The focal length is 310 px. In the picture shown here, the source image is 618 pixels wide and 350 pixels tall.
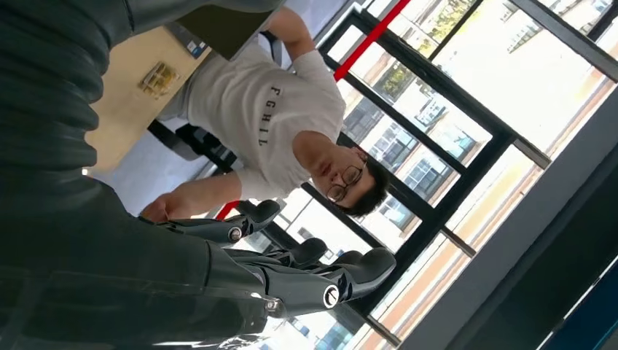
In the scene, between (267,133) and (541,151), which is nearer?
(267,133)

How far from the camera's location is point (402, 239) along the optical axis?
12.421 ft

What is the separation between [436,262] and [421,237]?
56.5cm

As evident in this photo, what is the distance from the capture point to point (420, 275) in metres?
4.010

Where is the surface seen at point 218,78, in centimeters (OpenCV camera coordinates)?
(-27.6, -31.0, 96.5)

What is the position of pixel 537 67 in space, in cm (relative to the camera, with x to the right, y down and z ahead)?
(273.7, -133.4, 371.1)

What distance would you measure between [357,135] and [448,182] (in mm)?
1247

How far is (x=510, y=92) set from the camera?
3.743 meters

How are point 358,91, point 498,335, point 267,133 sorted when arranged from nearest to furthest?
point 267,133 → point 498,335 → point 358,91

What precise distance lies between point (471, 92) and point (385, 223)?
1.909 m

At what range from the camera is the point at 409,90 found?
3936 mm

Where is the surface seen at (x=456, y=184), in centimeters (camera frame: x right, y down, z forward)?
(178.4, 6.0, 376.6)

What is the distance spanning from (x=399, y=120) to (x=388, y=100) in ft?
0.958

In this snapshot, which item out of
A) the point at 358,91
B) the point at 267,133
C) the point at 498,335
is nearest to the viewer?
the point at 267,133

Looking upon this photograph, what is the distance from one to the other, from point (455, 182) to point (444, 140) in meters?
0.533

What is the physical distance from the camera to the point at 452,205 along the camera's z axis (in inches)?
145.48

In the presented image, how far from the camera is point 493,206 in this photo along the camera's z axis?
3.775 m

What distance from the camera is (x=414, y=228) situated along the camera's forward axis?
12.390 feet

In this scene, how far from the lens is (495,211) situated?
3767 millimetres

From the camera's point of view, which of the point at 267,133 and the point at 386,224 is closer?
the point at 267,133

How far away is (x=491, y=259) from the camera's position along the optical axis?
3158 mm

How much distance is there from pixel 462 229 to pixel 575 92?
81.15 inches

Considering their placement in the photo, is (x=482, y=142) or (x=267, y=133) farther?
(x=482, y=142)
